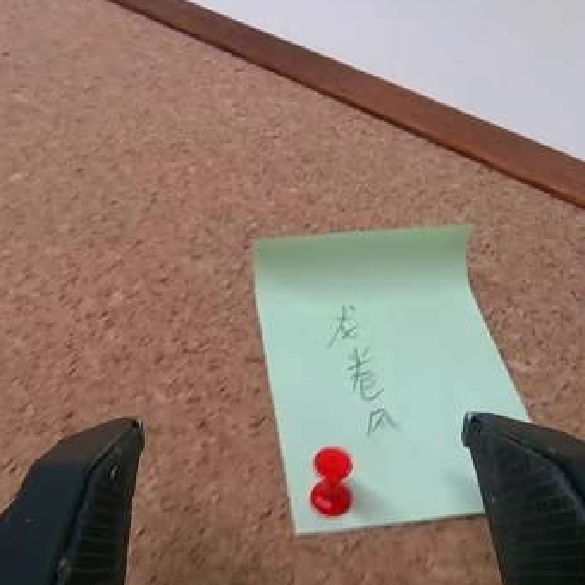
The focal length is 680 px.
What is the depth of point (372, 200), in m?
0.187
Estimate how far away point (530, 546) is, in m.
0.089
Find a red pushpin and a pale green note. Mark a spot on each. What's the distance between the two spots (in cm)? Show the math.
Red pushpin: at (332, 498), depth ≈ 12.6 cm
Pale green note: at (381, 355), depth ≈ 15.1 cm
Difference across the image ≈ 3.1 cm
Depth difference = 15.1 - 12.6 = 2.5 cm
Total distance = sqrt(difference across the image^2 + depth difference^2) = sqrt(3.1^2 + 2.5^2) = 4.0 cm
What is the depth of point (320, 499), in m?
0.126
